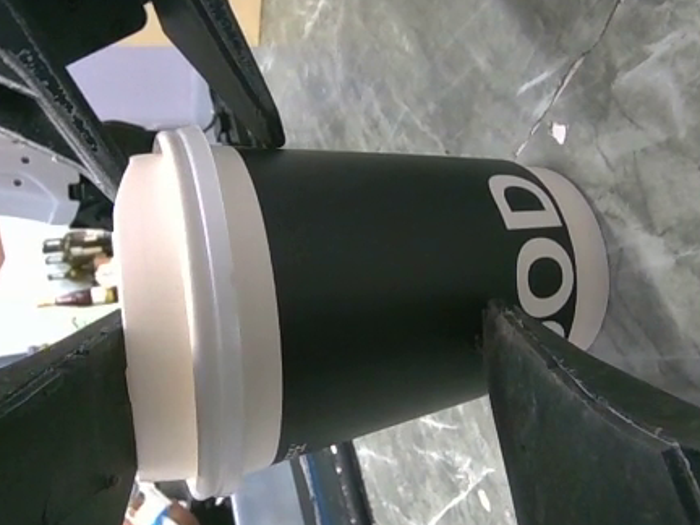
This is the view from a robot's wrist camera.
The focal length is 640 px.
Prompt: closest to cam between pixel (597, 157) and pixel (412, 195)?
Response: pixel (412, 195)

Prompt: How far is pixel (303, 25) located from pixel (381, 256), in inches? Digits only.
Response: 11.6

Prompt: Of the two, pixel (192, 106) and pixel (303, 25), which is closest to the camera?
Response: pixel (303, 25)

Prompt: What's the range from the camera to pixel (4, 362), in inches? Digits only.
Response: 96.4

